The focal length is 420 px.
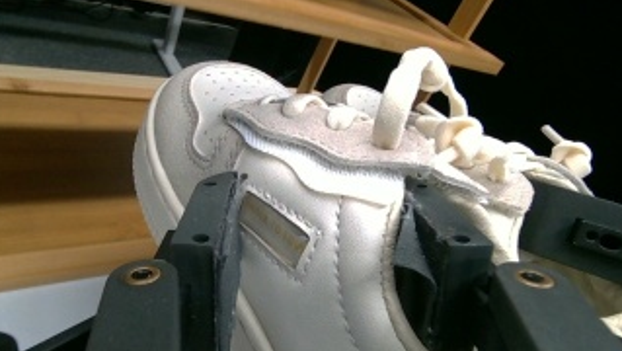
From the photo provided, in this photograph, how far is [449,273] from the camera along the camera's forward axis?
0.246ft

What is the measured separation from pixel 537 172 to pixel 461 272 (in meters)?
0.106

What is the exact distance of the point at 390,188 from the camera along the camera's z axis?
0.095 meters

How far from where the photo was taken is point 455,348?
0.080 metres

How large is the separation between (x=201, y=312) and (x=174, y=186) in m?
0.061

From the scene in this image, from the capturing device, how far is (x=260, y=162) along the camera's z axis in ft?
0.341

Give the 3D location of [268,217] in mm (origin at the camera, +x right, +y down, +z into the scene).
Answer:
(-10, 10, 96)

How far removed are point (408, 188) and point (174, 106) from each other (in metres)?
0.084

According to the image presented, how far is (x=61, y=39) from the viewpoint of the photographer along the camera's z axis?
167.6 cm

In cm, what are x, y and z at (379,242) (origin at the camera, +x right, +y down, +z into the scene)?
(1.4, 1.4, 9.0)

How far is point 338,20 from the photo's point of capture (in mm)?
232

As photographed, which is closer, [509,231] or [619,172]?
[509,231]

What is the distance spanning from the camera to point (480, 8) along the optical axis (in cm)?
34.0

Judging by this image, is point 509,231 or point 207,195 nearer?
point 207,195

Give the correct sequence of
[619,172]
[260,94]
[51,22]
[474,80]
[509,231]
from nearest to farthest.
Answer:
1. [509,231]
2. [260,94]
3. [619,172]
4. [474,80]
5. [51,22]

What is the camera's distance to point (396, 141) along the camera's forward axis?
0.101 meters

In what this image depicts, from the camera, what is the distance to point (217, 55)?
7.152ft

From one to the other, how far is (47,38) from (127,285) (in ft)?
6.486

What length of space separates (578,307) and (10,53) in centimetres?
185.4

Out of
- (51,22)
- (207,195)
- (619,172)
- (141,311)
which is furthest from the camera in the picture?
(51,22)

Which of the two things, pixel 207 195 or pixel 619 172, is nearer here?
pixel 207 195

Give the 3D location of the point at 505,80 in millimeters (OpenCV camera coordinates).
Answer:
(499, -243, 1140)

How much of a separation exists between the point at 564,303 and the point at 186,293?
0.059 meters
